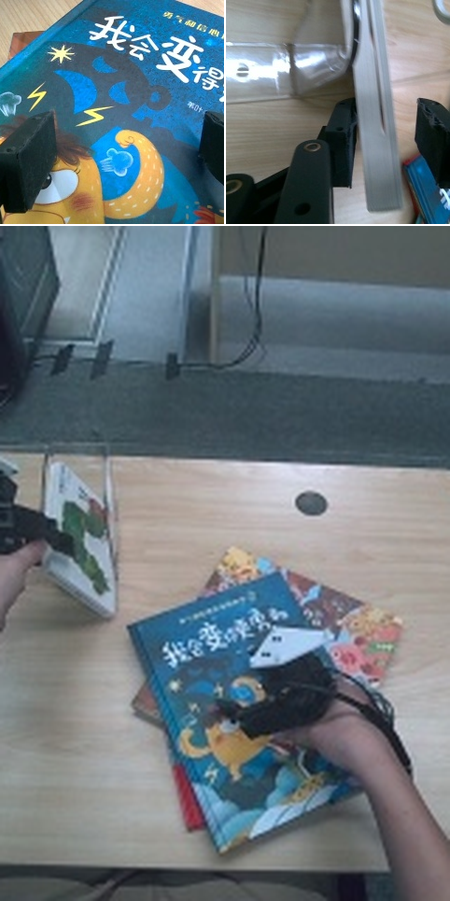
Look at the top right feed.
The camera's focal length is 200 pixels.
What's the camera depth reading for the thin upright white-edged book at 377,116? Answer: 7.8 centimeters
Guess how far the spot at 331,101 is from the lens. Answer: 20.2 centimeters
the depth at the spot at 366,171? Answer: 8.5 centimeters
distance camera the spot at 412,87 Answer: 23.7 centimeters
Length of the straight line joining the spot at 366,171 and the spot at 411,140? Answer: 17.1 centimeters
